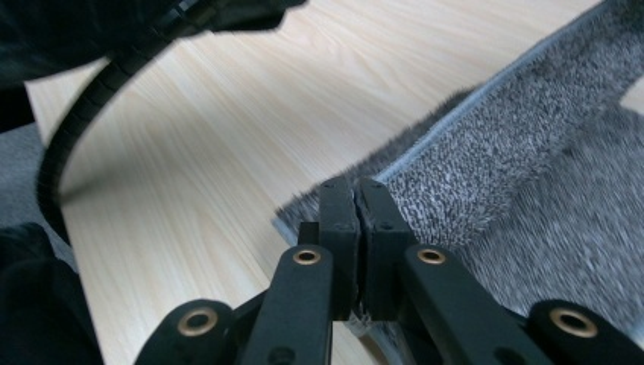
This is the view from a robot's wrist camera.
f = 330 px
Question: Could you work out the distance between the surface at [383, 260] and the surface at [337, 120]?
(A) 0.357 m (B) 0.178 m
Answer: (B)

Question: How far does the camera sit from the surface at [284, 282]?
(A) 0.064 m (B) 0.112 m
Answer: (A)

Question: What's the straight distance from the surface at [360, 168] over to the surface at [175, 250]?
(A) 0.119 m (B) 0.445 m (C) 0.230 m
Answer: (A)

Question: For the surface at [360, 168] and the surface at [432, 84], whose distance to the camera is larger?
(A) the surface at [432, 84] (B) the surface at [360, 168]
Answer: (A)

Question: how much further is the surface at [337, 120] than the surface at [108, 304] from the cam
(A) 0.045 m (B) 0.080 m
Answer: (B)

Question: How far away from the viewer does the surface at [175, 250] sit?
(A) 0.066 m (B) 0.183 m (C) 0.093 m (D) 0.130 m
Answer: (B)

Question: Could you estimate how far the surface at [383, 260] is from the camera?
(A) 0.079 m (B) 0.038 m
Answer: (A)

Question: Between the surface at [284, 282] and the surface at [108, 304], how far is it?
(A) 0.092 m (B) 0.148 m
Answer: (B)

